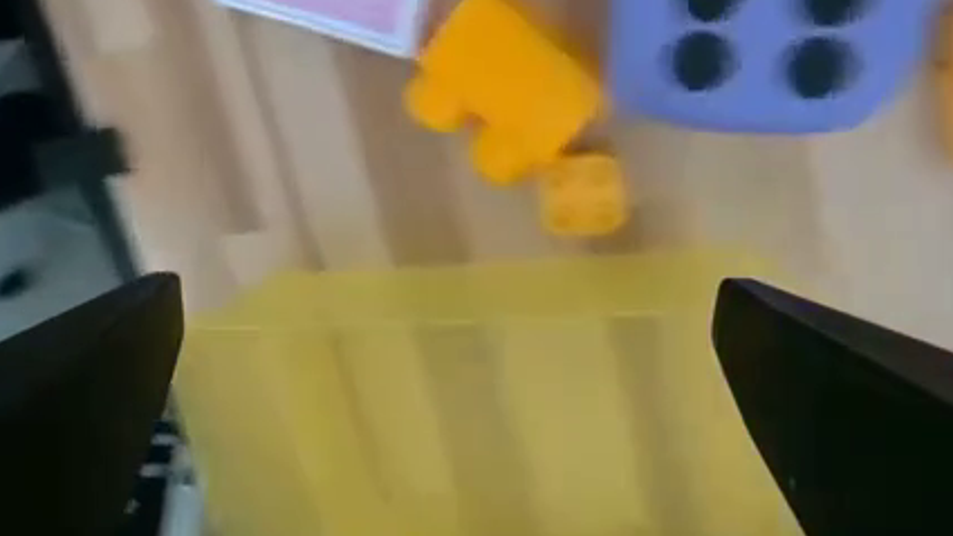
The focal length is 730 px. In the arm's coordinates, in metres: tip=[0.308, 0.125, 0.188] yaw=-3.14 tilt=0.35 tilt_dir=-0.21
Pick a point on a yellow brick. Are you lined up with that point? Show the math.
Yellow brick: pixel (501, 77)
Where the gripper would land: (574, 107)
Offset right in the image ~ -0.027 m
Offset up in the image ~ 0.009 m
Image right, in the arm's axes = (cos(yaw), sin(yaw)) = (cos(-3.14), sin(-3.14)) = (-1.000, -0.002)
Image up, in the arm's axes = (-sin(yaw), cos(yaw)) = (0.002, -1.000)
Move = offset right * image right + offset up * image up = -0.027 * (-1.000, -0.002) + 0.009 * (0.002, -1.000) = (0.027, -0.009) m
Goal = tip + move = (0.308, 0.125) + (0.027, -0.009) = (0.335, 0.116) m
Distance to move = sqrt(0.027**2 + (-0.009)**2) = 0.028 m
Lined up (within 0.02 m)? 0.028 >= 0.02, so no
